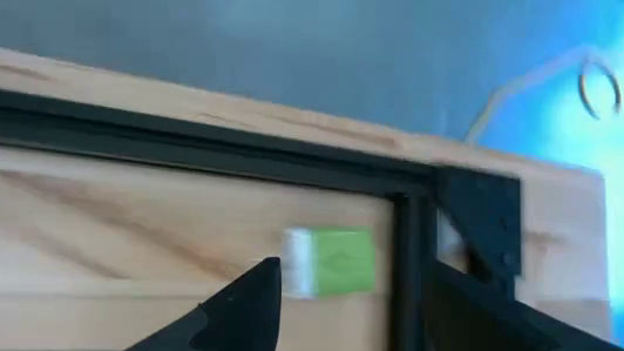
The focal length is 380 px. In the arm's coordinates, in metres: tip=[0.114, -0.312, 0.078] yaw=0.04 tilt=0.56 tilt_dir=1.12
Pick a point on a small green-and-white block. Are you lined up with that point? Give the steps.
Small green-and-white block: at (331, 261)
Where the gripper would land: (285, 266)
Error right in the image ≈ 0.024 m
Error up in the image ≈ 0.003 m
Image right, in the arm's axes = (cos(yaw), sin(yaw)) = (cos(0.04), sin(0.04)) = (0.999, 0.040)
Image up, in the arm's axes = (-sin(yaw), cos(yaw)) = (-0.040, 0.999)
Move = error right * image right + error up * image up = 0.024 * (0.999, 0.040) + 0.003 * (-0.040, 0.999) = (0.024, 0.004) m
Goal = tip + move = (0.114, -0.312) + (0.024, 0.004) = (0.138, -0.308) m
Distance to move = sqrt(0.024^2 + 0.004^2) = 0.024 m
Lined up (within 0.02 m)? 0.024 >= 0.02, so no
